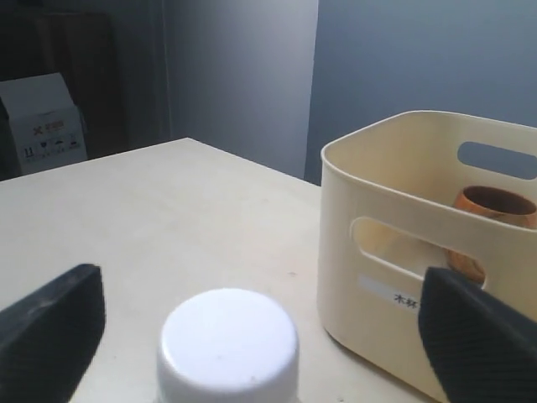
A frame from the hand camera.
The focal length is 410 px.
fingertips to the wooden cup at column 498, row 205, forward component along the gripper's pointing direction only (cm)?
26.2 cm ahead.
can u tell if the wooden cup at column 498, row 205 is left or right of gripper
Pretty sure it's right.
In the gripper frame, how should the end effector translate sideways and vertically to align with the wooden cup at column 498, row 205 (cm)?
Go 22.4 cm to the right and 8.6 cm down.
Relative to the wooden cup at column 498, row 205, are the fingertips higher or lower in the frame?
The fingertips are lower in the frame.
